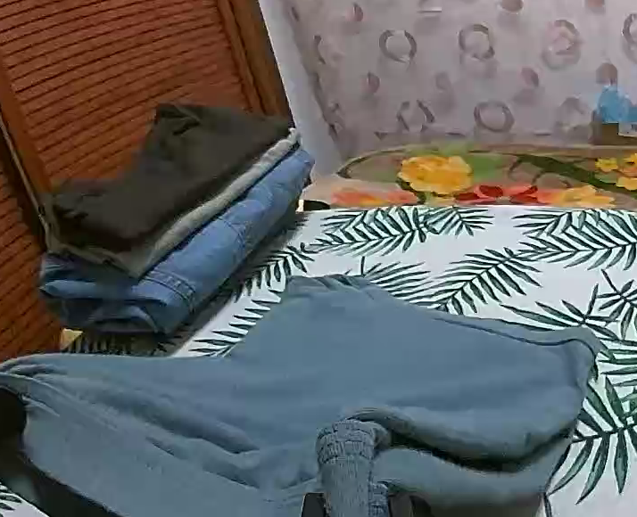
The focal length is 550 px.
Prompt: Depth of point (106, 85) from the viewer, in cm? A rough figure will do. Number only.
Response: 103

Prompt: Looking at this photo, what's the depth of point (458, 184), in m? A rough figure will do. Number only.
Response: 1.34

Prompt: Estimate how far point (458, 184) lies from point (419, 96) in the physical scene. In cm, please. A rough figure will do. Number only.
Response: 102

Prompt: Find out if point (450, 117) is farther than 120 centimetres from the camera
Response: Yes.

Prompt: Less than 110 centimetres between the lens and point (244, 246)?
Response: Yes.

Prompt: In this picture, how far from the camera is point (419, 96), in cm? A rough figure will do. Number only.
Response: 224

